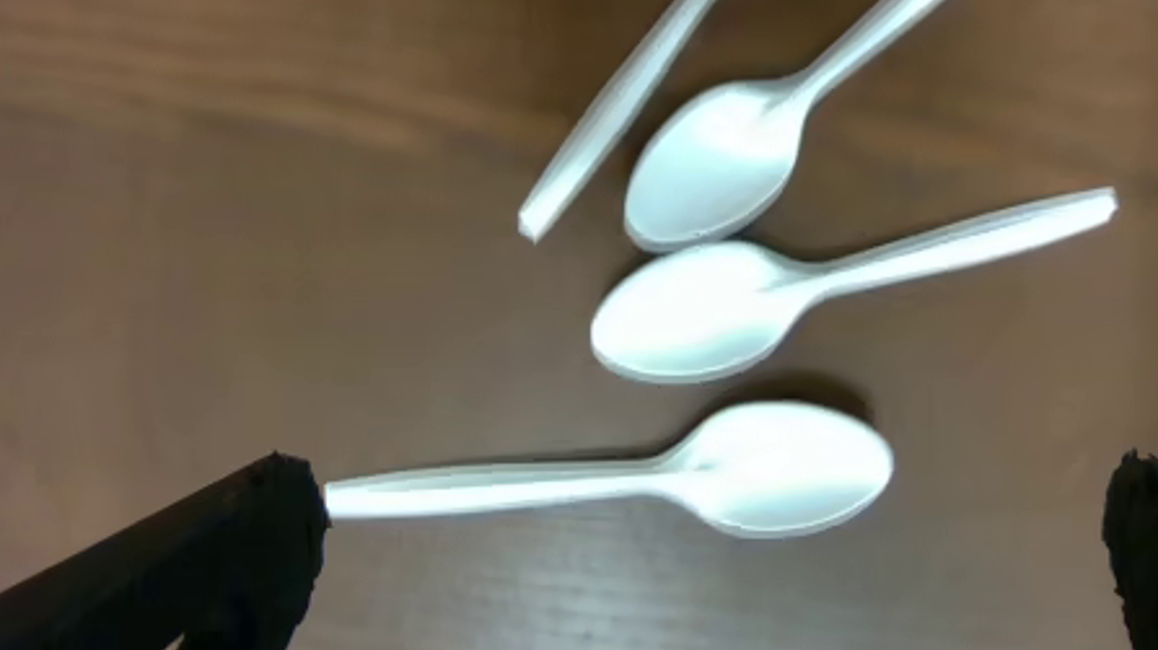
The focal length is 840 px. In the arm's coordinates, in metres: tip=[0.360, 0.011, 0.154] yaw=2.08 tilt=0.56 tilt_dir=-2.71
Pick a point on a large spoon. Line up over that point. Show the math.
Large spoon: pixel (708, 306)
Spot straight below the gripper: (676, 373)
Error right in the picture ~ 0.010 m
Error up in the picture ~ 0.020 m
Picture right, in the arm's axes = (cos(yaw), sin(yaw)) = (cos(2.08), sin(2.08)) = (-0.487, 0.873)
Picture up, in the arm's axes = (-sin(yaw), cos(yaw)) = (-0.873, -0.487)
Move = error right * picture right + error up * picture up = 0.010 * (-0.487, 0.873) + 0.020 * (-0.873, -0.487) = (-0.022, -0.001) m
New position = tip + move = (0.360, 0.011) + (-0.022, -0.001) = (0.338, 0.010) m
Distance to move = sqrt((-0.022)**2 + (-0.001)**2) = 0.022 m
Lined up before the move (within 0.02 m)? 0.022 >= 0.02, so no
